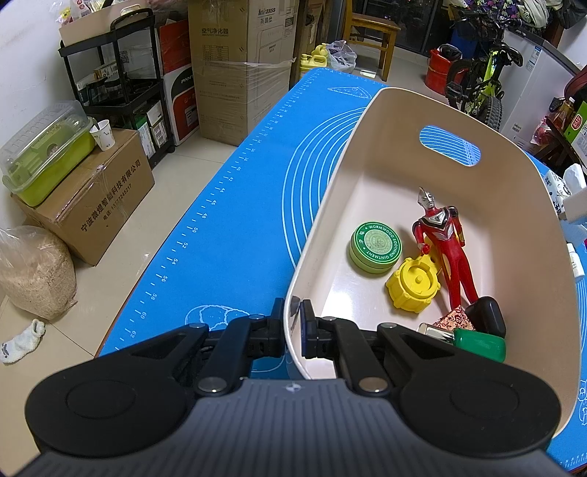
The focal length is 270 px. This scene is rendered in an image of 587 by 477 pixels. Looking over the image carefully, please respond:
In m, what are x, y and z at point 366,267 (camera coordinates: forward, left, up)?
(0.245, -0.066, -0.025)

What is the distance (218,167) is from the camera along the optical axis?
97.9cm

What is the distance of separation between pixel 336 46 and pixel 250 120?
106.4 centimetres

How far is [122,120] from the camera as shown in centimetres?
73.7

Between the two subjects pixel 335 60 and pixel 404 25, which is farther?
pixel 404 25

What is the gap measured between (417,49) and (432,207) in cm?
317.9

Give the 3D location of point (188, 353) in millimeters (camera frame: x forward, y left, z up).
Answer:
(68, 30, -32)

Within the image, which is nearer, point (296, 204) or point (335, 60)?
point (296, 204)

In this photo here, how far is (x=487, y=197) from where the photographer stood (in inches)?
11.06

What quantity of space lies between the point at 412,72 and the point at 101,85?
7.579 ft

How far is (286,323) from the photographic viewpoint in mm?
100

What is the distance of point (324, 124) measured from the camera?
1.295ft

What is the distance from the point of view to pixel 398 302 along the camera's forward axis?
0.228 meters

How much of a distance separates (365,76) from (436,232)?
1842 millimetres

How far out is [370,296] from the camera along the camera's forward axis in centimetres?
23.9

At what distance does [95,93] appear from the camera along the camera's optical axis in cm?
67.0

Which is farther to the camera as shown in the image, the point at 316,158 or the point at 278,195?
the point at 316,158

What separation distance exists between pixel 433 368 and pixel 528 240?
0.246 meters

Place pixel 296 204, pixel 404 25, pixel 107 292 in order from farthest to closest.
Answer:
pixel 404 25 → pixel 107 292 → pixel 296 204

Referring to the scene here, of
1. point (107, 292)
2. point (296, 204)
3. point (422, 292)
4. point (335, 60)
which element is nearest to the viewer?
point (422, 292)

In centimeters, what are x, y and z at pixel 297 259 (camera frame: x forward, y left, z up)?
(25.6, -0.2, -1.8)

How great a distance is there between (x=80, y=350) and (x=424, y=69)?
306.5 cm

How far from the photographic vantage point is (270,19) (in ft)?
2.310
